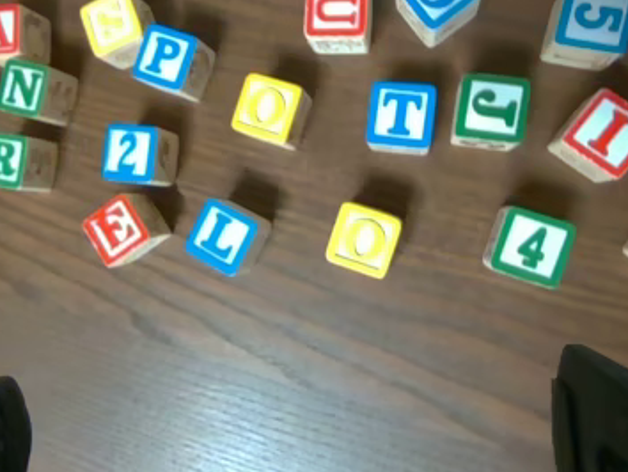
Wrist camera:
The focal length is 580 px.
Q1. Which side of the wooden block located at (x=607, y=133), left or right in the camera view, faces away from the yellow block located at (x=368, y=229)?
A1. Right.

Q2. If the picture were gradually cropped from its left side, which of the yellow block located at (x=368, y=229) or the wooden block located at (x=607, y=133) would survive longer?
A2. The wooden block.

